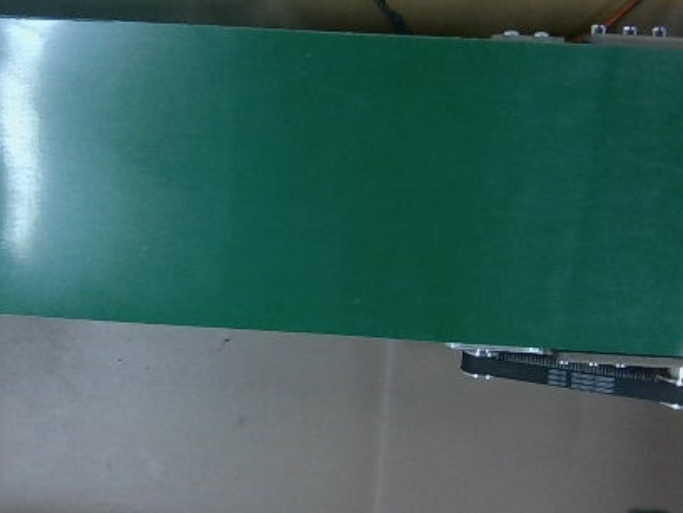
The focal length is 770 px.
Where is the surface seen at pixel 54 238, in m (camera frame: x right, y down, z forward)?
(-0.143, -0.009, 0.383)

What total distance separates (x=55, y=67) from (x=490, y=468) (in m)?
0.34

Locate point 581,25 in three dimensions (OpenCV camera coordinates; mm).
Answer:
(134, -129, 430)

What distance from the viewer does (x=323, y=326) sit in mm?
388

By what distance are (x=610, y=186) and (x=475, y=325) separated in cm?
9.4

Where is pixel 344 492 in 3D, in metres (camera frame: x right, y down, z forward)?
(0.002, 0.147, 0.484)

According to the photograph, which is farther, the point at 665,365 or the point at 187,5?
the point at 187,5

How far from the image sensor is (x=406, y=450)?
0.48m

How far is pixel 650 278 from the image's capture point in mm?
381

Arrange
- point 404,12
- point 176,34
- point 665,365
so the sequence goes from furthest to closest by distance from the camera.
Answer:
point 404,12 > point 665,365 > point 176,34

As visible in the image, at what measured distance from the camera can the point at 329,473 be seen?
0.48m

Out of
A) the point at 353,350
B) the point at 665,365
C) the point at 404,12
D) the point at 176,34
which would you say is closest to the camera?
the point at 176,34

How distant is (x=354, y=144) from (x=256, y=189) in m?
0.05

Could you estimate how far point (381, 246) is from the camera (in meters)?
0.38

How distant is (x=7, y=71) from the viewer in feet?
1.21

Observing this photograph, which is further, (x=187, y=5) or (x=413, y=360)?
(x=413, y=360)

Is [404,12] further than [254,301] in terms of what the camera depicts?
Yes

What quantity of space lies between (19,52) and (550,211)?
0.27 meters

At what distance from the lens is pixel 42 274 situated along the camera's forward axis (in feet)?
1.27

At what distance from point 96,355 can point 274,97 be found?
20.7cm

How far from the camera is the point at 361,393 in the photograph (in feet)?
1.55

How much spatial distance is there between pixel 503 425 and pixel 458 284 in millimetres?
133

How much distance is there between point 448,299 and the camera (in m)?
0.39
